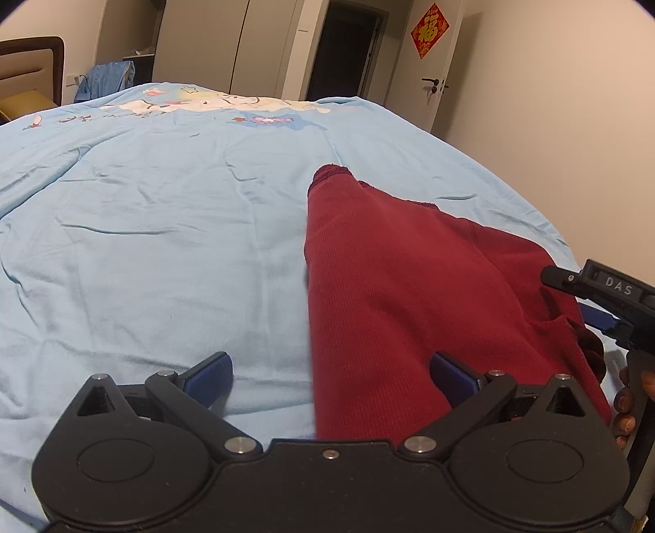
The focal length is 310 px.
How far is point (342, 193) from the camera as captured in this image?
0.801 ft

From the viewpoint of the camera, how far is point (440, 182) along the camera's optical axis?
52.8 cm

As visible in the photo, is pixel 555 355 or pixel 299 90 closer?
pixel 555 355

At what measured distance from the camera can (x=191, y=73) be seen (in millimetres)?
2146

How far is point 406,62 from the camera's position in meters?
2.192

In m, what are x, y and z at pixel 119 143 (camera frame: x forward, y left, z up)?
(0.412, 0.395, 0.255)

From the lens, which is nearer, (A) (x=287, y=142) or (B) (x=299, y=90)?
(A) (x=287, y=142)

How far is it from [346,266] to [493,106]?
7.632ft

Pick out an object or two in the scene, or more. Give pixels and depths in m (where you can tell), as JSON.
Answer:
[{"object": "light blue bedsheet", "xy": [163, 245], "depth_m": 0.220}, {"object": "small folded garment", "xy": [409, 287]}]

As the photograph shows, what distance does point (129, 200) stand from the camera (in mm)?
265

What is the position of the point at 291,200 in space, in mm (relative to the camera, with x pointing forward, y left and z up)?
(329, 49, 92)

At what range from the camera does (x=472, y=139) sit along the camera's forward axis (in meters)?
2.008

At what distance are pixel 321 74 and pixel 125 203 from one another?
432.3 cm

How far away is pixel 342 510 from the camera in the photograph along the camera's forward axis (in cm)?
4.6

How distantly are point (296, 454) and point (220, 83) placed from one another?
311.5cm

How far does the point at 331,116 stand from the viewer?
969 mm

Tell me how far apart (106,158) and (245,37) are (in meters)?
2.700

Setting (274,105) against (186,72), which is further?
(186,72)
